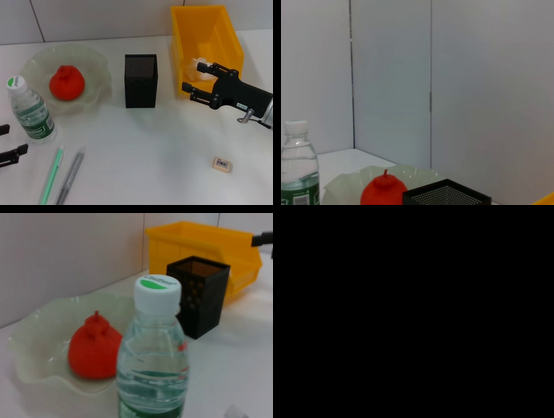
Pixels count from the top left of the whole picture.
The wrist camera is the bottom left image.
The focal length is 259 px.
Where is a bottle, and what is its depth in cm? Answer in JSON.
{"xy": [153, 362], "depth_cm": 19.0}
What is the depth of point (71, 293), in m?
0.53
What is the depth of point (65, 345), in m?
0.40
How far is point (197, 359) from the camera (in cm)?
37.9
